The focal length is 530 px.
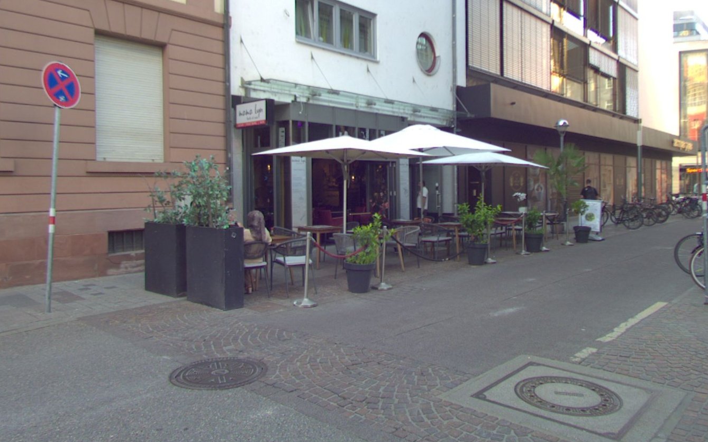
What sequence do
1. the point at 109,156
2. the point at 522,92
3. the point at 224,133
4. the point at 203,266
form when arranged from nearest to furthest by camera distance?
the point at 203,266 < the point at 109,156 < the point at 224,133 < the point at 522,92

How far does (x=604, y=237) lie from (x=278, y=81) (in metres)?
11.5

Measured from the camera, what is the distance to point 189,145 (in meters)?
10.1

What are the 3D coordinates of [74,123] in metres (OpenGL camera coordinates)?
(-4.55, 1.55, -8.53)

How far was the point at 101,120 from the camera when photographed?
29.7 feet

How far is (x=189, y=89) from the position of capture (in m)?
10.0

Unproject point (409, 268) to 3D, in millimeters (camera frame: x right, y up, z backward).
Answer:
(1051, -864, -9965)

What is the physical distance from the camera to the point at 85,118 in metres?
8.63

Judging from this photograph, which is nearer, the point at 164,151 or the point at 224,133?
the point at 164,151

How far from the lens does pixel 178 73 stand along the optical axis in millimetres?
9812

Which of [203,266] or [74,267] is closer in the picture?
[203,266]

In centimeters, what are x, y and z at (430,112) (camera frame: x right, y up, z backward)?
(233, 321, -1588)

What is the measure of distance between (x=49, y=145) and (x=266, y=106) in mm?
3681

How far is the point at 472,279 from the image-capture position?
9.06m

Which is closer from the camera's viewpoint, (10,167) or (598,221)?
(10,167)

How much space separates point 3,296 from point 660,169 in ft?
127

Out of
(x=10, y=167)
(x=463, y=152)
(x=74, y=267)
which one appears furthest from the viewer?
(x=463, y=152)

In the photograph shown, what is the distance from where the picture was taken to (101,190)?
29.3 feet

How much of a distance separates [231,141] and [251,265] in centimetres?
424

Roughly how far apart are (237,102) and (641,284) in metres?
8.03

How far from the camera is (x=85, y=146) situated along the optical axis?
8.66 meters

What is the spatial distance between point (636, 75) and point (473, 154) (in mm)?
24907

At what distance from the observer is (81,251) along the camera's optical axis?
28.4 ft
